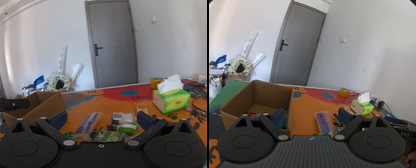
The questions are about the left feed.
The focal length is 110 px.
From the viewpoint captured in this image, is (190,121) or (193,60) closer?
(190,121)

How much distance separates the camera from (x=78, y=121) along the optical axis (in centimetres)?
36.2

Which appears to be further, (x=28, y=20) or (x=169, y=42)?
(x=28, y=20)

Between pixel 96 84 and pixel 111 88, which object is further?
pixel 96 84

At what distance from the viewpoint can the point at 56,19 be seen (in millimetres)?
1694

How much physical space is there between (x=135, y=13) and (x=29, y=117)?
1.975 metres

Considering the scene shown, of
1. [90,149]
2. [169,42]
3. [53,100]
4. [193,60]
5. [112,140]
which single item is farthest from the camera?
[169,42]

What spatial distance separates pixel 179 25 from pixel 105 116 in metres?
0.912

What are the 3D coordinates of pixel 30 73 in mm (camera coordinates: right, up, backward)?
(-1563, 225, -1957)

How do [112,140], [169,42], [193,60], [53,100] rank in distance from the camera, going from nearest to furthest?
[112,140], [53,100], [193,60], [169,42]

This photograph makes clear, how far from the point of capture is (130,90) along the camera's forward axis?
1.903ft

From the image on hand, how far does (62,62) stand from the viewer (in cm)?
186.1

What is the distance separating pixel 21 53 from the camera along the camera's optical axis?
5.993 ft

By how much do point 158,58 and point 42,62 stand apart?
201.0 centimetres

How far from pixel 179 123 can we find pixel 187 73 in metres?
0.879

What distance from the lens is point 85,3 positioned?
1.636 m

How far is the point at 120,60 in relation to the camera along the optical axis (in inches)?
78.01

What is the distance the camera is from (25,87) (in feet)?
6.299

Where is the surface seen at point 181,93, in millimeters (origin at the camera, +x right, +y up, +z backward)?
(278, -33, -317)

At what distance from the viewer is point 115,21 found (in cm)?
177.4

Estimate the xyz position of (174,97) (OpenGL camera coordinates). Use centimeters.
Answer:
(24.0, -4.4, -30.9)

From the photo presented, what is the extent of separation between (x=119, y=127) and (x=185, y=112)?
0.255 meters

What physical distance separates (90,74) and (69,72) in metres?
0.387
